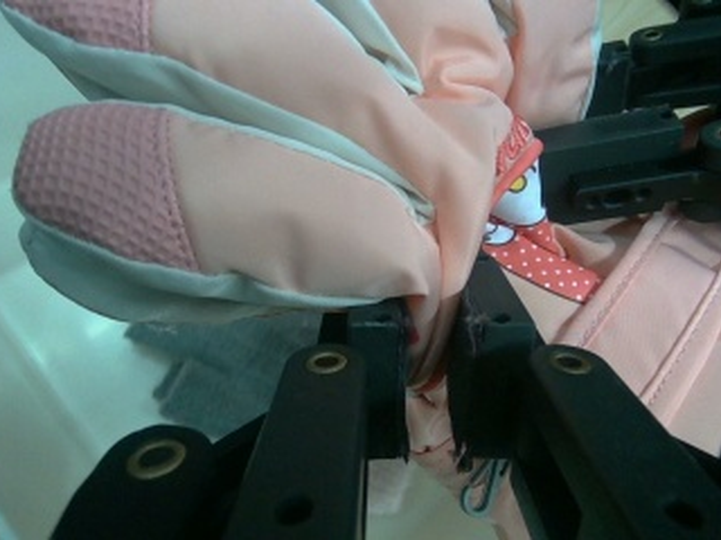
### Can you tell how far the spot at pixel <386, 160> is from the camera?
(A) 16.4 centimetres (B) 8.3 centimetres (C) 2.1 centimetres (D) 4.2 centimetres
(B) 8.3 centimetres

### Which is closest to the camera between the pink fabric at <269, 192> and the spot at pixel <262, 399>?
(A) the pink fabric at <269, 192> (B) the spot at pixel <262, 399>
(A) the pink fabric at <269, 192>

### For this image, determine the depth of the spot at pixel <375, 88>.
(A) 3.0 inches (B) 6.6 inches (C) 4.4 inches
(A) 3.0 inches

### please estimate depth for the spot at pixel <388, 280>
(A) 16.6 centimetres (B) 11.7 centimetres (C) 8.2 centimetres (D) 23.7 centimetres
(C) 8.2 centimetres

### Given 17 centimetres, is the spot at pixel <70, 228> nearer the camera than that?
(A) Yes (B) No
(A) Yes

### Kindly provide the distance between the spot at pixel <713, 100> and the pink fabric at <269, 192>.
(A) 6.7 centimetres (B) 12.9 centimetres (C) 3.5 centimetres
(B) 12.9 centimetres

